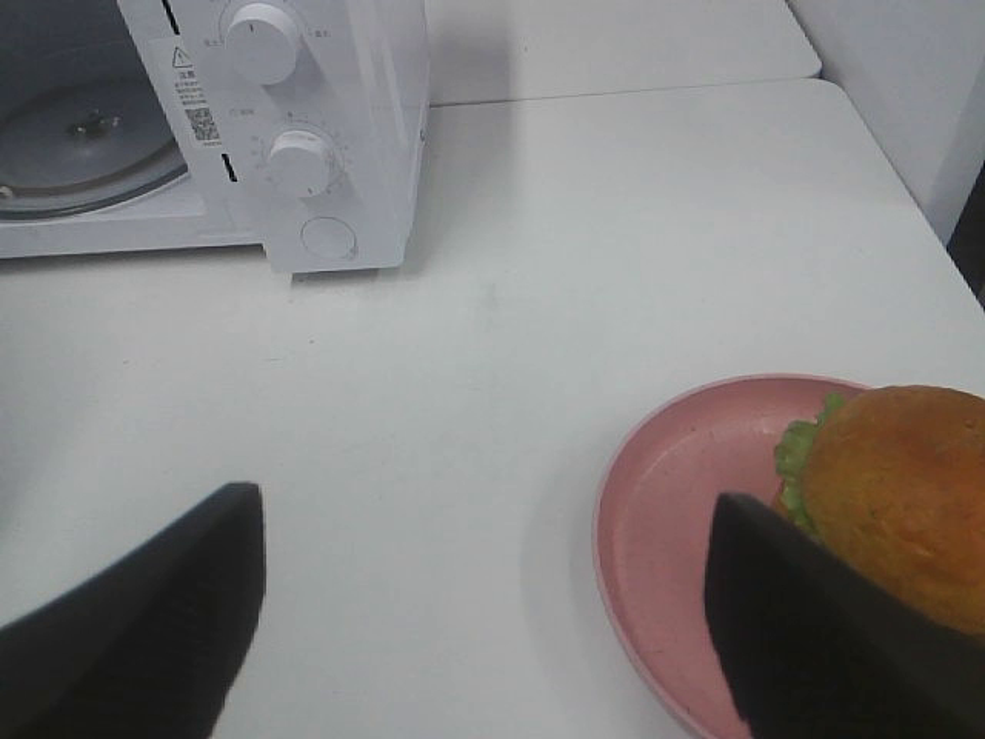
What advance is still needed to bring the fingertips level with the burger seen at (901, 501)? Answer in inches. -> Around 5.6 inches forward.
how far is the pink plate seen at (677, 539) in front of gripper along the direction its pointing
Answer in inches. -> 8.5 inches along the approach axis.
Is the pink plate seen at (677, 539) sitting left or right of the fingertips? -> I'd say right.
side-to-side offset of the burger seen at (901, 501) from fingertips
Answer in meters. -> It's 0.152 meters to the right.
